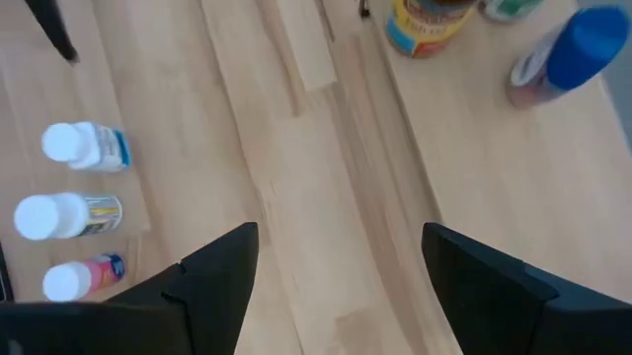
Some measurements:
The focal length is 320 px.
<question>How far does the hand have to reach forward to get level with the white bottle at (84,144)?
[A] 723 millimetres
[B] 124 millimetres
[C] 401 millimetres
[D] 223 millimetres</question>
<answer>D</answer>
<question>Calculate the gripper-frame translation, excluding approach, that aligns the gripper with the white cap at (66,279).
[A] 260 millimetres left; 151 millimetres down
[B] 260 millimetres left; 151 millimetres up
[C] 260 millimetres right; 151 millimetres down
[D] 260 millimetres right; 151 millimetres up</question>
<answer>A</answer>
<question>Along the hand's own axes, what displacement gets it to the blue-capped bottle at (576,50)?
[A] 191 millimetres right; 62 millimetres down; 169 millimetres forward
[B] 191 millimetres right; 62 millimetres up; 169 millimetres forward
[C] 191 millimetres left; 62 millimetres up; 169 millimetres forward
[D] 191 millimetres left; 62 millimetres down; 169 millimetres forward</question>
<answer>B</answer>
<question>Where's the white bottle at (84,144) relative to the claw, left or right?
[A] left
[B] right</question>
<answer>A</answer>
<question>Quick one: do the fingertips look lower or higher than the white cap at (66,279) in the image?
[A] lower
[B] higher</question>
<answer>B</answer>
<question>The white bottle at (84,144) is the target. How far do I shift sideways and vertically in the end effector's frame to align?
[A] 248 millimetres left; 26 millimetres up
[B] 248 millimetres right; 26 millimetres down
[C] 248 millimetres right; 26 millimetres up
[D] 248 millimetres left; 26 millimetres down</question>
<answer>D</answer>
